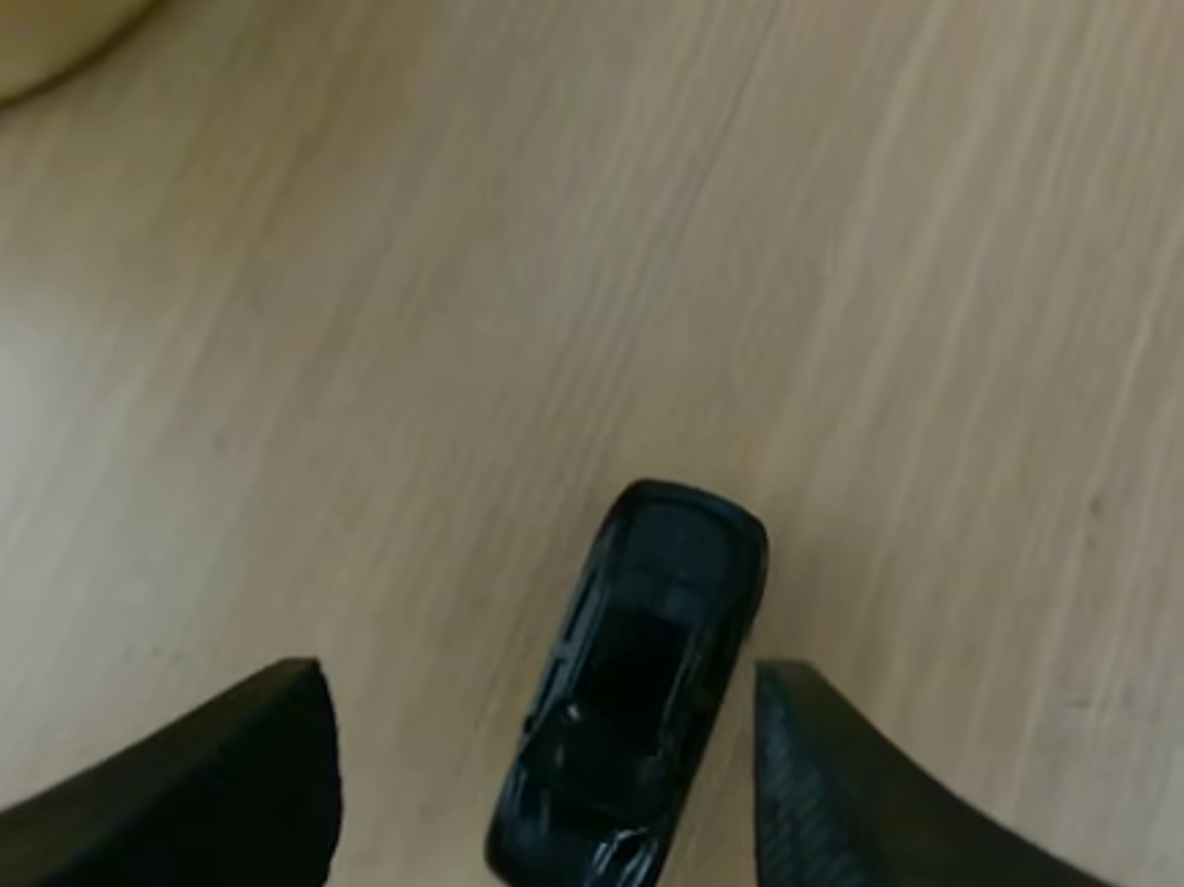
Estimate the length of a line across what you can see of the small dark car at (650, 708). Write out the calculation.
True size ~ 2.7 cm
Edge pixels: (546, 671), (710, 730)
Size in pixels = sqrt((710 - 546)**2 + (730 - 671)**2) = 174 px
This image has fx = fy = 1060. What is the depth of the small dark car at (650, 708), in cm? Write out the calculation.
Depth = focal length * true size / size in pixels = 1060 * 2.7 / 174 = 16.4 cm
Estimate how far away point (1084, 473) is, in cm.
17.8
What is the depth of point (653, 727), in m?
0.16
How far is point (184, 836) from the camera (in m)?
0.09
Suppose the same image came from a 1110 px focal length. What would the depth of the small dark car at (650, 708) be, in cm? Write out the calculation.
Depth = focal length * true size / size in pixels = 1110 * 2.7 / 174 = 17.2 cm
